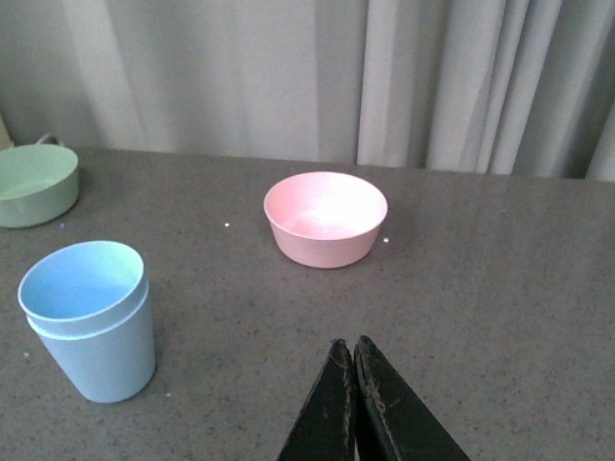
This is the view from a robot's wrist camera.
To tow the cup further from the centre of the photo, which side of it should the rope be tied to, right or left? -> left
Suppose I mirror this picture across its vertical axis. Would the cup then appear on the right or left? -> right
